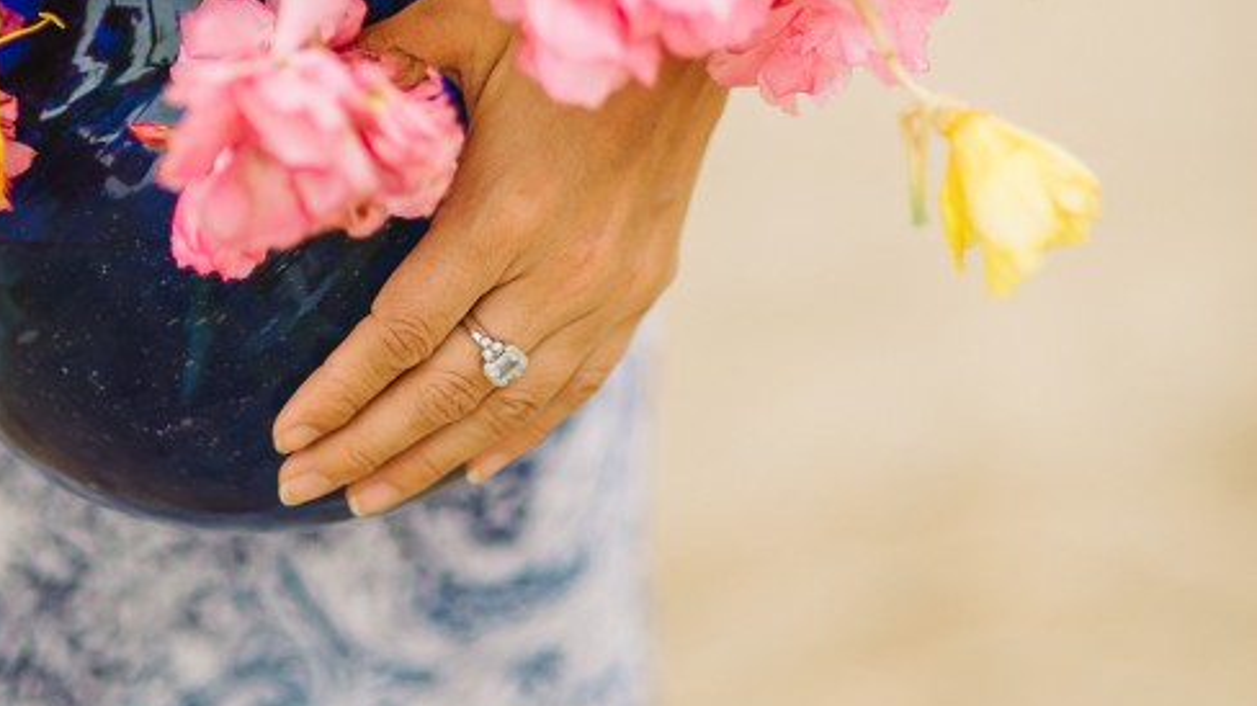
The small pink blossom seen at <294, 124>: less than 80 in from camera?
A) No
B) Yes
B) Yes
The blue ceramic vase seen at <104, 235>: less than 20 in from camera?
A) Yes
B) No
B) No
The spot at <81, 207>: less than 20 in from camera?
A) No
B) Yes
A) No
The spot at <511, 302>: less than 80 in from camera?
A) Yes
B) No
A) Yes
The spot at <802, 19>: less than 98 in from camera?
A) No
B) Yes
B) Yes
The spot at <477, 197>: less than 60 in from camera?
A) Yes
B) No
A) Yes
